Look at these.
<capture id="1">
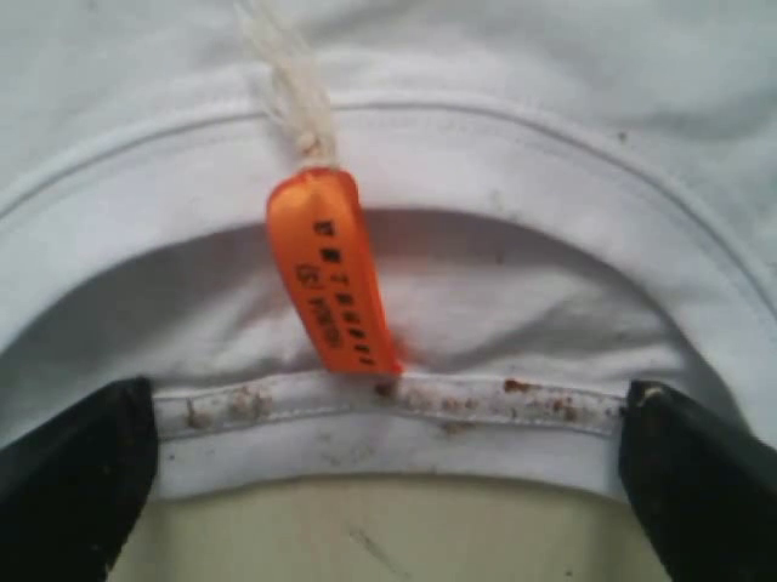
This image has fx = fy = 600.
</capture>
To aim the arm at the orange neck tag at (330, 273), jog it 0.4 inches left and 1.5 inches up.
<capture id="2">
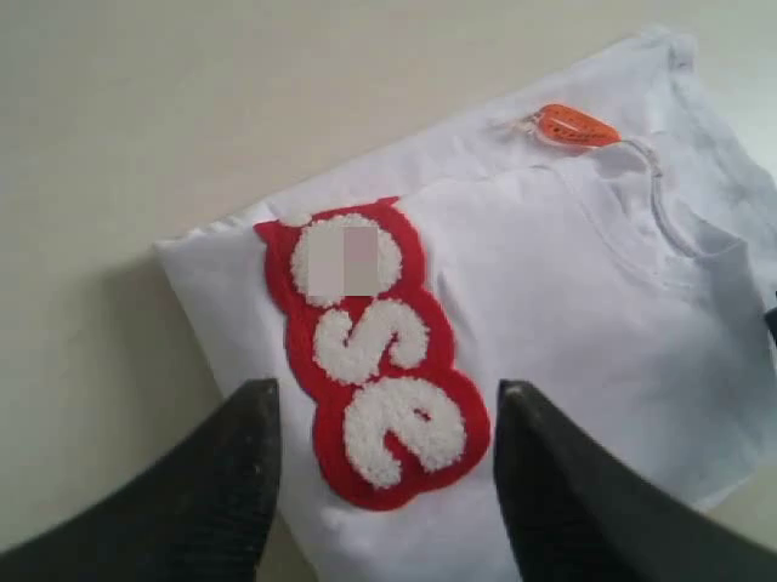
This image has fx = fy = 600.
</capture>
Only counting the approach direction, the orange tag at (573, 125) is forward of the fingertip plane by 10.4 inches.
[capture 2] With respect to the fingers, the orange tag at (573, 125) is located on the right.
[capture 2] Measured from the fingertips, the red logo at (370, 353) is 4.9 inches away.
